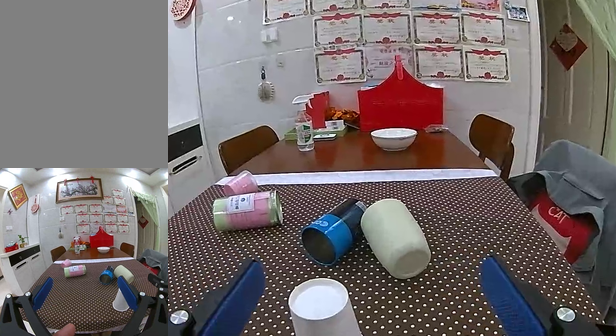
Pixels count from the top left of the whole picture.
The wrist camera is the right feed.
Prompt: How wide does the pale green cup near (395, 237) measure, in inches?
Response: around 2.8in

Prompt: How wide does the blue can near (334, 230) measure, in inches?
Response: around 2.6in

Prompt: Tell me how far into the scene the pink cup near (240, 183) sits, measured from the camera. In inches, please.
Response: around 23.5in

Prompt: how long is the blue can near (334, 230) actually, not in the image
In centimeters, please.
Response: around 9.9cm

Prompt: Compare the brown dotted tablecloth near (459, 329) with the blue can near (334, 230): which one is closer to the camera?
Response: the brown dotted tablecloth

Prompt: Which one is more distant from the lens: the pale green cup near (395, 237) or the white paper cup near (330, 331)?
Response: the pale green cup

